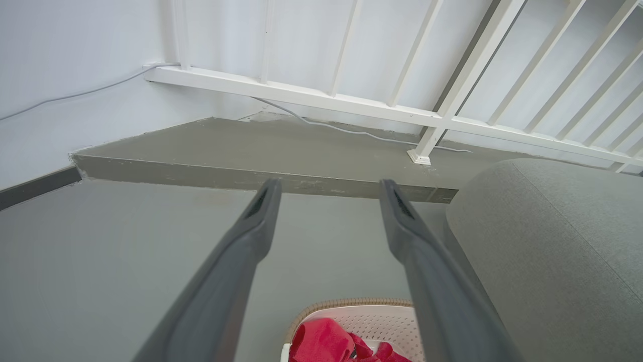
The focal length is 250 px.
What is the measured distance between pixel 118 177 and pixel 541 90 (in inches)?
54.12

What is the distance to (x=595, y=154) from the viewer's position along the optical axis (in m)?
0.946

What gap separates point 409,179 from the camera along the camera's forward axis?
2.538 feet

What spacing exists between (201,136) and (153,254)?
336mm

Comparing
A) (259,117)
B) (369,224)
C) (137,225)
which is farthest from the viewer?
(259,117)

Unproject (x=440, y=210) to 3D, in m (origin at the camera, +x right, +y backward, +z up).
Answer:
(0.385, -0.792, -0.122)

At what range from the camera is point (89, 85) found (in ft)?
1.559

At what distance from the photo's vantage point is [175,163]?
584 mm

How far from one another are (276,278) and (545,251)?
0.495 meters

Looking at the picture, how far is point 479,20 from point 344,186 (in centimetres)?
73.1

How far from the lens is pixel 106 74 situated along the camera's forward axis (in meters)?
0.488

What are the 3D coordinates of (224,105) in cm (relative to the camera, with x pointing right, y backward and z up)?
(-30.8, -77.7, 21.5)

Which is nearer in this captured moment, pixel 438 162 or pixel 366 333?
pixel 366 333

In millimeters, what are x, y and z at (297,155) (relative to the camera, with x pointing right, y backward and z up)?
(-72, -725, 52)

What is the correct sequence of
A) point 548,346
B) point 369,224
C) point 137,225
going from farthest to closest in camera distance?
1. point 369,224
2. point 137,225
3. point 548,346

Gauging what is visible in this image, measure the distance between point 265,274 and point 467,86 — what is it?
0.737 meters

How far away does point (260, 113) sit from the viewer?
871 millimetres

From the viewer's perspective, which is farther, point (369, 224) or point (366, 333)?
point (369, 224)

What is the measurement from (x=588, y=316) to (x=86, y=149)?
986 mm

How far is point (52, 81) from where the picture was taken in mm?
423

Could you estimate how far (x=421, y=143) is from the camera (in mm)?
845

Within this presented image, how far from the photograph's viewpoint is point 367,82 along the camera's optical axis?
0.910 metres
